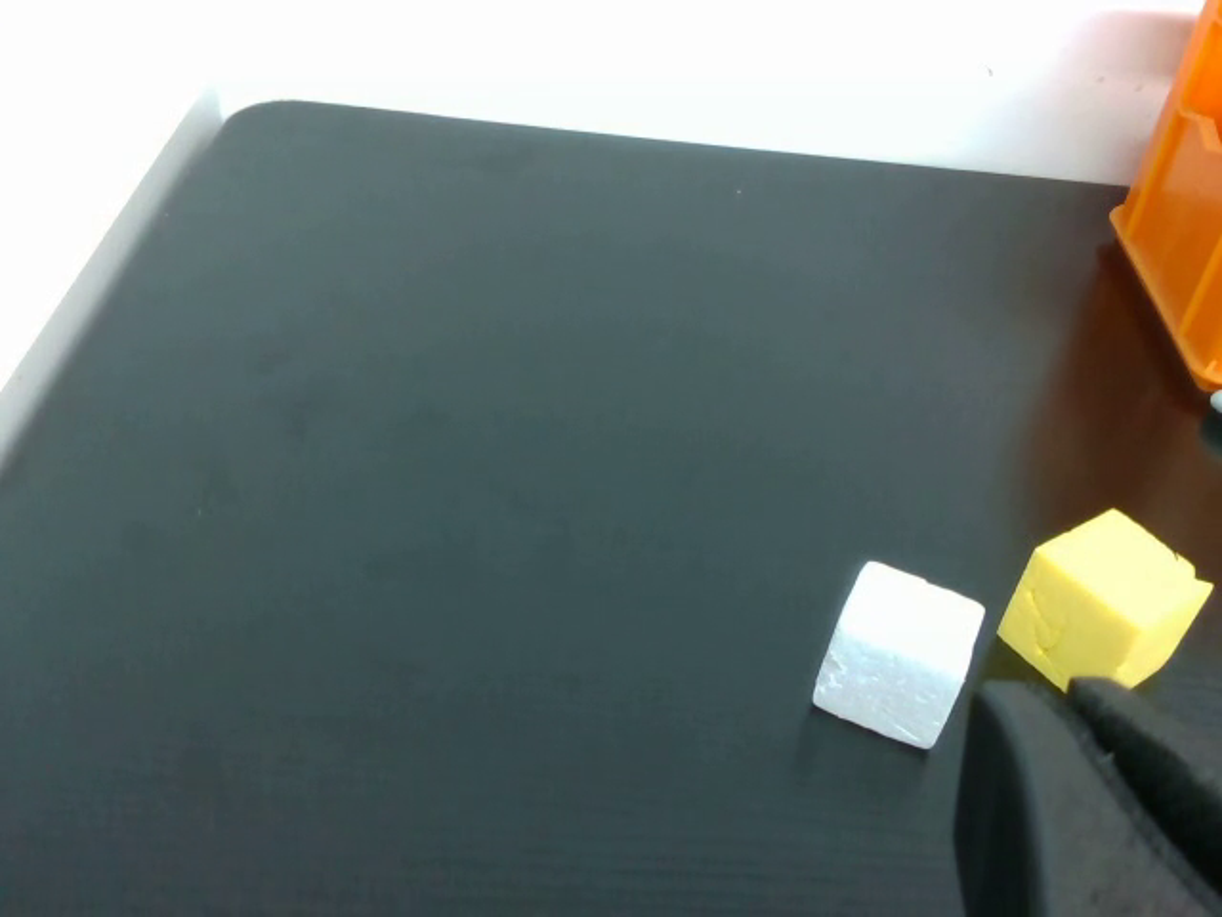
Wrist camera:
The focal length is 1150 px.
> How wide does the hand have to open to take the white block near (898, 660)? Give it in centimetres.
~3.3 cm
> narrower than 3 cm, the yellow cube? (Y/N)
N
